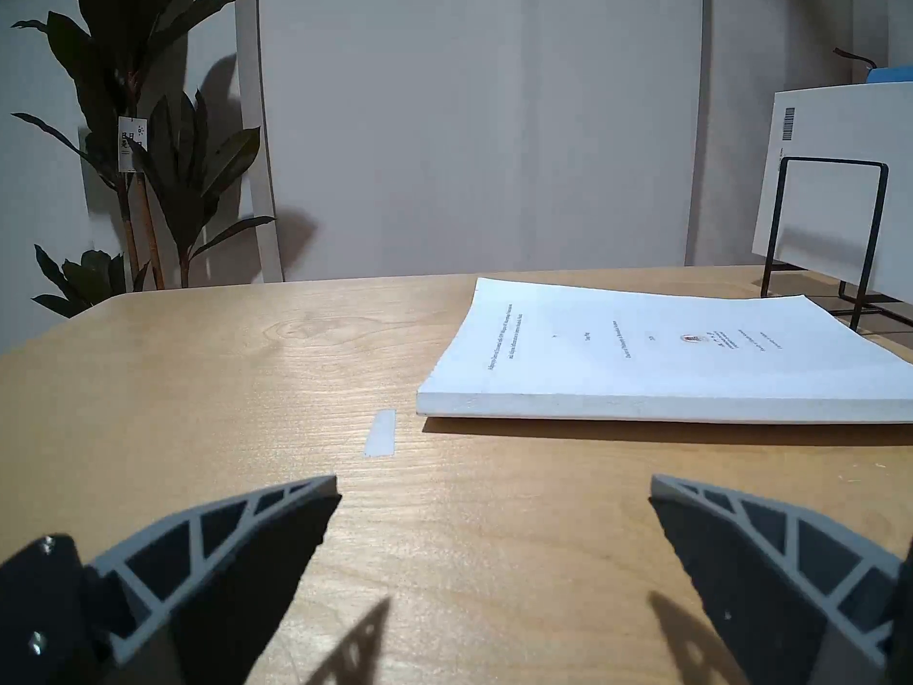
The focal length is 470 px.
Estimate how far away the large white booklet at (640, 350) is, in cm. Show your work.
Real size ~ 28.9 cm
Edge pixels: (448, 346), (897, 356)
Size in the image = sqrt((897 - 448)**2 + (356 - 346)**2) = 449 px
Depth = focal length * real size / size in the image = 470 * 28.9 / 449 = 30.3 cm
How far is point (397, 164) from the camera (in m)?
1.428
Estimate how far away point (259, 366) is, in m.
0.313
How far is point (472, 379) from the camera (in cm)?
25.2
